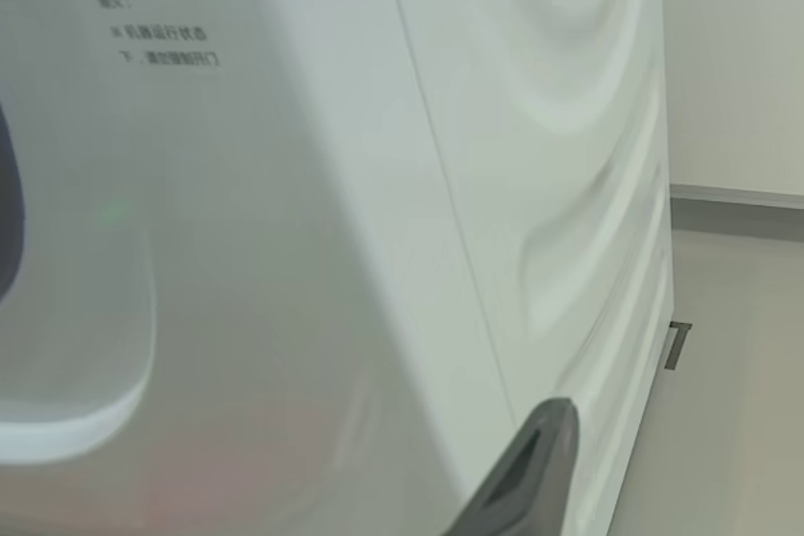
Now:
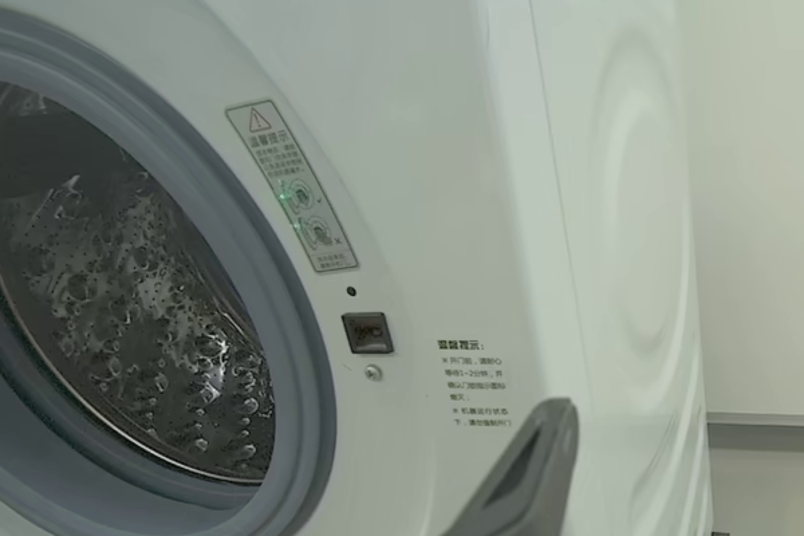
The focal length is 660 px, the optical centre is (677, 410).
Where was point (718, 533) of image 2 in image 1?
[679, 324]
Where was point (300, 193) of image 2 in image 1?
out of view
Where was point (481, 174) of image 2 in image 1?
out of view
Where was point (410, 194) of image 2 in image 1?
out of view
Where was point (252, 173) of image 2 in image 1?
out of view
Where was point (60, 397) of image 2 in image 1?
out of view
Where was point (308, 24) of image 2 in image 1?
out of view
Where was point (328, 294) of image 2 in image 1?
out of view
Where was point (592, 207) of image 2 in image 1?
out of view
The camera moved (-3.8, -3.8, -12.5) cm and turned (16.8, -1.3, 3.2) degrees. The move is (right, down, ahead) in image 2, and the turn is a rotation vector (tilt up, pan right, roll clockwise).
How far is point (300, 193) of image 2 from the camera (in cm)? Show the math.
Match in image 1: out of view, so can't triangulate
Depth by eye ≈ 29.3 cm
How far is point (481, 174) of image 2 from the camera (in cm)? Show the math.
Match in image 1: out of view, so can't triangulate
Depth by eye ≈ 26.1 cm
